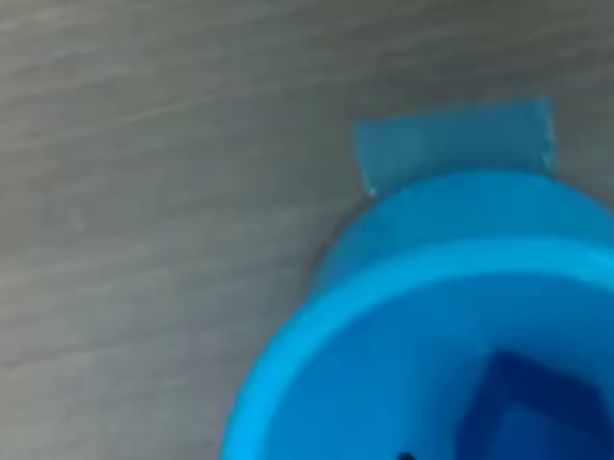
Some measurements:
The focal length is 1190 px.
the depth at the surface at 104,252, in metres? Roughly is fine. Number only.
0.28
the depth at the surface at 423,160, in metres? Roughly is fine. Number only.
0.26
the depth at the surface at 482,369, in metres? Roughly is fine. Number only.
0.27
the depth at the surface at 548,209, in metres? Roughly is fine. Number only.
0.22
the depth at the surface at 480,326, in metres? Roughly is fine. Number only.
0.27
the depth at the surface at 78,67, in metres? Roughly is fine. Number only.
0.26
